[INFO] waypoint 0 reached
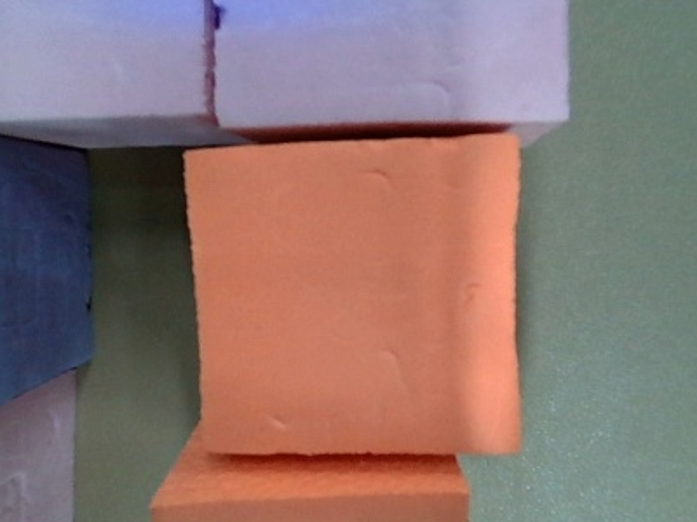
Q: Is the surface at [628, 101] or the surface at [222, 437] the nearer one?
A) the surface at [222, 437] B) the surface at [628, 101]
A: A
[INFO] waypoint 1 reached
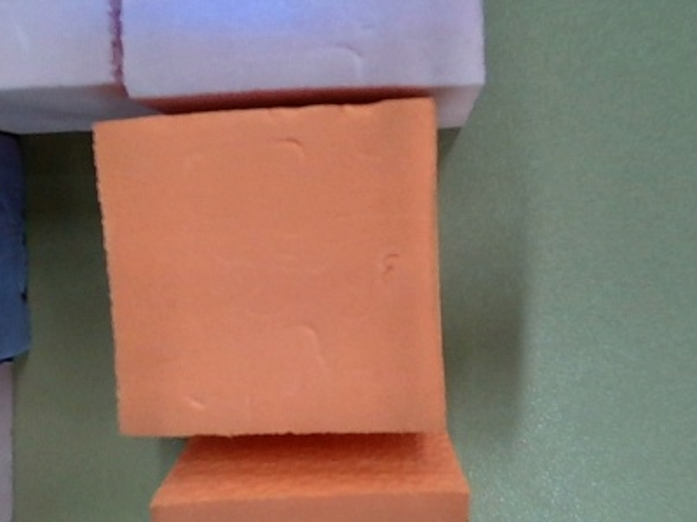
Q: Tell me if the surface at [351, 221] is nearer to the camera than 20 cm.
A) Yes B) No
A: A
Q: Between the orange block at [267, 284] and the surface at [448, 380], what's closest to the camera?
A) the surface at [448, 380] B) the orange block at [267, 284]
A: B
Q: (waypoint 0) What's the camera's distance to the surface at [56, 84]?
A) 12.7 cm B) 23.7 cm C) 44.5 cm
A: A
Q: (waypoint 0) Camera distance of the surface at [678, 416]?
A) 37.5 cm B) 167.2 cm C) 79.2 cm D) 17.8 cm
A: D
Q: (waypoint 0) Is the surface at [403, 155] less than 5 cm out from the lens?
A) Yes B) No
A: B
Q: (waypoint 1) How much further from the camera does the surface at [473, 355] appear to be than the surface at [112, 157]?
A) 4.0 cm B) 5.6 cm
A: B
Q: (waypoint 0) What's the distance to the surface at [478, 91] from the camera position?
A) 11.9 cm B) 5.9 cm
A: A
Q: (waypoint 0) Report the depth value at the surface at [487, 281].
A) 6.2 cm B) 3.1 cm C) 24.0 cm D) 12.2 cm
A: D
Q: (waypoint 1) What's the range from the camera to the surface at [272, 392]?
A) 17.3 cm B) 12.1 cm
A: B
